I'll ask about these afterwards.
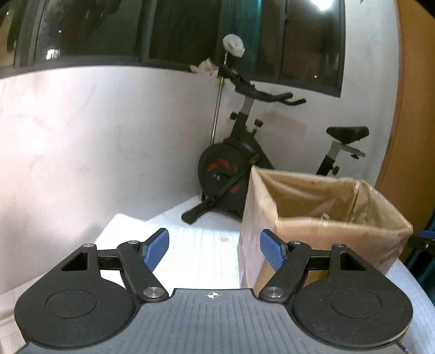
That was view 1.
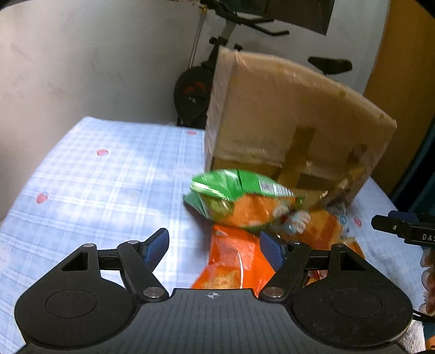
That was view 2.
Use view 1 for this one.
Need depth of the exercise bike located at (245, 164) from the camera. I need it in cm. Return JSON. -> {"estimate_cm": 121.7}
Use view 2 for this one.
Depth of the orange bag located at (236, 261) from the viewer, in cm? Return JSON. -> {"estimate_cm": 18.4}
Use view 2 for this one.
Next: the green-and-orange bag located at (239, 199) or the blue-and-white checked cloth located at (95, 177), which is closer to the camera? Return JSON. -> {"estimate": "green-and-orange bag"}
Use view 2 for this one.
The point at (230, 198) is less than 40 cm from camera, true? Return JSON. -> {"estimate": true}
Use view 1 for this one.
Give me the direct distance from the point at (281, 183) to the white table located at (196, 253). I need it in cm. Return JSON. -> {"estimate_cm": 24.9}
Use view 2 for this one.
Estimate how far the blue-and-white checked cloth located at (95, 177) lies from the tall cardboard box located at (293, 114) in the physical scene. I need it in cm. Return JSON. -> {"estimate_cm": 32.2}
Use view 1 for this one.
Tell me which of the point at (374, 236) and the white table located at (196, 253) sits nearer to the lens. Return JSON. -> {"estimate": "point at (374, 236)"}
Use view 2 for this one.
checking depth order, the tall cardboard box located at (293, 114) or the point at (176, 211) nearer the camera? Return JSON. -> {"estimate": "tall cardboard box located at (293, 114)"}
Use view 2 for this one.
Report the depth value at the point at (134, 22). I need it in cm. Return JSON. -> {"estimate_cm": 79.6}
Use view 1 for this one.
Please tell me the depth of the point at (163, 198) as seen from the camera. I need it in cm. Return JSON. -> {"estimate_cm": 136.5}
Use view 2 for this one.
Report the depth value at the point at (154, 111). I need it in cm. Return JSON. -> {"estimate_cm": 131.5}
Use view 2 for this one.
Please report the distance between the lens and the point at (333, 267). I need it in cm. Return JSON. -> {"estimate_cm": 7.0}
